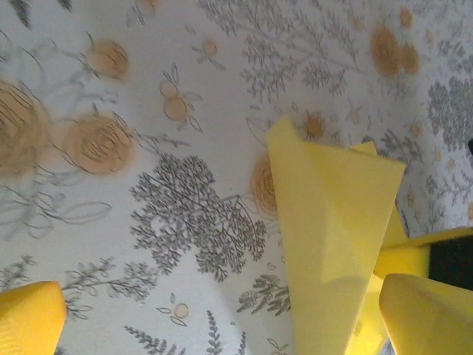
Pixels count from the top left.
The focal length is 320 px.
Is the gripper more to the left than the paper @ (336, 193) is?

yes

What is the projected distance from the fingertips to the paper @ (336, 193) along the approach direction, in cm? Just the number.

8.1

